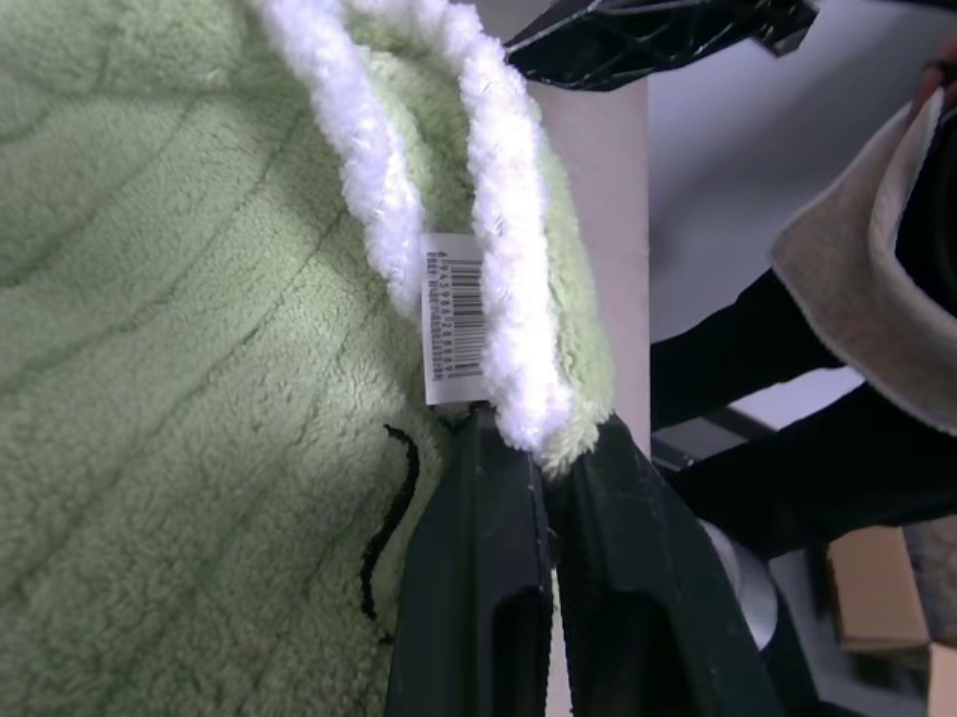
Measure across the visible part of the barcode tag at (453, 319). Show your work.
Actual size ≈ 2.5 cm
Endpoints: (451, 234), (455, 402)
Size in pixels = √((455 − 451)² + (402 − 234)²) = 168 px
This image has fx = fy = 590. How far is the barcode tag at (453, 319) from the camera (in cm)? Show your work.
Distance from the camera = focal length × actual size / size in pixels = 590 × 2.5 / 168 = 8.8 cm
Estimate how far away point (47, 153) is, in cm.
8.4
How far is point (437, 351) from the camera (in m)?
0.09
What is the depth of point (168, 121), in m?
0.09
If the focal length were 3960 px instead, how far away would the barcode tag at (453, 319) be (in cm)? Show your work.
Distance from the camera = focal length × actual size / size in pixels = 3960 × 2.5 / 168 = 58.9 cm
